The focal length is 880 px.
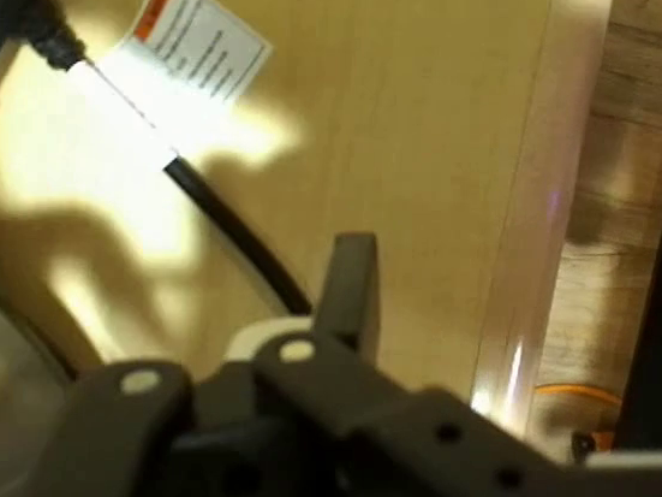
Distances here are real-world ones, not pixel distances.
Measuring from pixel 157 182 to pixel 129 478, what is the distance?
0.240m

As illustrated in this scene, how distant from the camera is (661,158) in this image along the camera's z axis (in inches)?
42.39

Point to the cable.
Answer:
(232,229)

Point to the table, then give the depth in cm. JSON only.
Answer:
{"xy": [391, 98], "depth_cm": 32.4}

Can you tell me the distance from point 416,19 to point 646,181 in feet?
2.756

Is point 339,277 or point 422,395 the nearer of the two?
point 422,395

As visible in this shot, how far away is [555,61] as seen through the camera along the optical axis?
1.051 feet

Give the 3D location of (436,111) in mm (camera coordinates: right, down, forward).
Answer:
(39, -51, 323)

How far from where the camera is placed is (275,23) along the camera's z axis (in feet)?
1.071

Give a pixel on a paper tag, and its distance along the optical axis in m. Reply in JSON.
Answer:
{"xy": [200, 35], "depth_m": 0.328}

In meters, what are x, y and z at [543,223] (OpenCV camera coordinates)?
(0.079, -0.009, 0.322)

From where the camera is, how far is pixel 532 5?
32.1 cm

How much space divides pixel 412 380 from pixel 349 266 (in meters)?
0.187

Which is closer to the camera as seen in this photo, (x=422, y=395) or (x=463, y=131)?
(x=422, y=395)

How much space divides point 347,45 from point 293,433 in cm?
23.4

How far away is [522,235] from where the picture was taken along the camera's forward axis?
0.321 meters

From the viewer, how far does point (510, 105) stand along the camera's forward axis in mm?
322

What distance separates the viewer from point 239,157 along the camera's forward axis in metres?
0.327

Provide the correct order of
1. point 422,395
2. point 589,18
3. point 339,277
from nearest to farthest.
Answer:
point 422,395 < point 339,277 < point 589,18

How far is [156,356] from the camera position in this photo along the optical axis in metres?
0.331
